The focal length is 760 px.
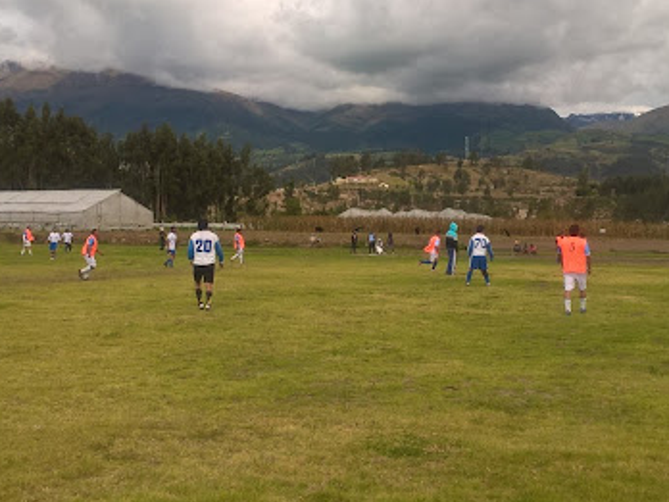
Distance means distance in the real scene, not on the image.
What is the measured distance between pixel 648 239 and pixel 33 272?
61128mm

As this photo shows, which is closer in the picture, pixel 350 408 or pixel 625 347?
pixel 350 408

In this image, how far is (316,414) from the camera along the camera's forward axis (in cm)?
945

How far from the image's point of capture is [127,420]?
9.25 metres

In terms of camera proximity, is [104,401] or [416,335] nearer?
[104,401]

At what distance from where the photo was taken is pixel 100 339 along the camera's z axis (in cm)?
1541

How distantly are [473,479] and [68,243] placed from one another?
5468cm

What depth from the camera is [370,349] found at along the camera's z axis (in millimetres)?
14136

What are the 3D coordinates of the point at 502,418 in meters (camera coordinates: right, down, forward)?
(2.08, 2.06, 9.27)

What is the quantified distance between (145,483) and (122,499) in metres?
0.45

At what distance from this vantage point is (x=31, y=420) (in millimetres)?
9269

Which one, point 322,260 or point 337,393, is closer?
point 337,393

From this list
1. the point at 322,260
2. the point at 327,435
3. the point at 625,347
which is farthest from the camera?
the point at 322,260

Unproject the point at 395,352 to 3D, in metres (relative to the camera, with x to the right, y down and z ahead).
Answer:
(1.11, 1.86, 13.78)

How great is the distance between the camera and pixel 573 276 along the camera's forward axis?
63.6 ft

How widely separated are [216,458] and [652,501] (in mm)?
4147

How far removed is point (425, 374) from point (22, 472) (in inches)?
252

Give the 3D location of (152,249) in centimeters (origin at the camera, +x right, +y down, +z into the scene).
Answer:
(-1462, -13, 6184)

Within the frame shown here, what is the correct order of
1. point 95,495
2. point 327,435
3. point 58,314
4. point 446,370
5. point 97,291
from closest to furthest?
point 95,495 < point 327,435 < point 446,370 < point 58,314 < point 97,291

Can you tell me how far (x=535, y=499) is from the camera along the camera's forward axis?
6.51 m

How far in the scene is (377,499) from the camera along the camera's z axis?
6.53 meters

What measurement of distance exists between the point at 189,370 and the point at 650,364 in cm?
773

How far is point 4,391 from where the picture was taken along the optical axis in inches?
427
